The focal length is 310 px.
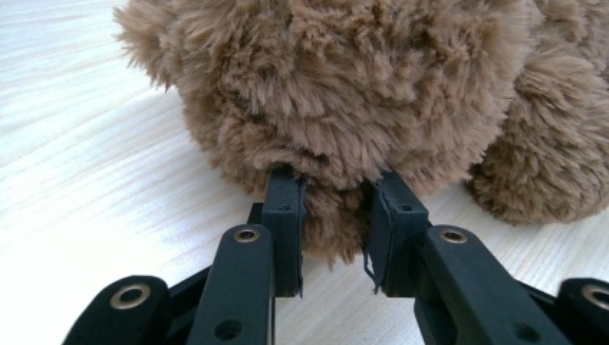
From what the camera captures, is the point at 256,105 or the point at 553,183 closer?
the point at 256,105

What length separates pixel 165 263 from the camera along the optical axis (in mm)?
138

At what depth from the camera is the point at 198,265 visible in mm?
139

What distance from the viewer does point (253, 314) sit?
50 mm

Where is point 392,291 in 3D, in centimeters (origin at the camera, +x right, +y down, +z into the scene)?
(2.3, 3.0, 8.0)

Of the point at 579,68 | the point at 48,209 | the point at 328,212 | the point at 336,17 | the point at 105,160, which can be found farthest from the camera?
the point at 105,160

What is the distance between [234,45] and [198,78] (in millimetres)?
14

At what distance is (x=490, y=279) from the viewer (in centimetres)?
5.6

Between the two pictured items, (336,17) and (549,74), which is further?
(549,74)

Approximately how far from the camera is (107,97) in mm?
198

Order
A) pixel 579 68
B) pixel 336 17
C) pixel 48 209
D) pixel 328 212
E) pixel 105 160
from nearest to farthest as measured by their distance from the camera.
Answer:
pixel 336 17 < pixel 328 212 < pixel 579 68 < pixel 48 209 < pixel 105 160

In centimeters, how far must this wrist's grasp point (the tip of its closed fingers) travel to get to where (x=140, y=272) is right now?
9.1

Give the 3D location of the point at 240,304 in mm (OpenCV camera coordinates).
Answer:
(-11, 22, 52)

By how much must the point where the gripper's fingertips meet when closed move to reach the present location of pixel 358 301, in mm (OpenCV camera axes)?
(14, 49, 24)

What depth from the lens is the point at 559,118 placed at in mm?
131

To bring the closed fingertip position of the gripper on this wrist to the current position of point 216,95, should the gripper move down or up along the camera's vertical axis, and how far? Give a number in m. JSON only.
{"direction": "up", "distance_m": 0.027}

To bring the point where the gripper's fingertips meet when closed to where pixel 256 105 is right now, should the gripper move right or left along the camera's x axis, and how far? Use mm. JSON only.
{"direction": "left", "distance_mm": 21}

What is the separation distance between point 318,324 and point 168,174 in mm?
107

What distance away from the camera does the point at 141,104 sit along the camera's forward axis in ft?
0.645

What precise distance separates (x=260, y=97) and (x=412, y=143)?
0.039 meters

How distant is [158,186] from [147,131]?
0.042 meters

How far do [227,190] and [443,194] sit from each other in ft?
0.396

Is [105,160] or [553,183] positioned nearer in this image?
[553,183]

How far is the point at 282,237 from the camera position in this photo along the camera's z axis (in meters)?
0.075

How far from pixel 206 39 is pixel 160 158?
0.118m

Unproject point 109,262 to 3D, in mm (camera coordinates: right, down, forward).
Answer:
(-85, 39, 135)

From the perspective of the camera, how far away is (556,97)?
0.127 metres
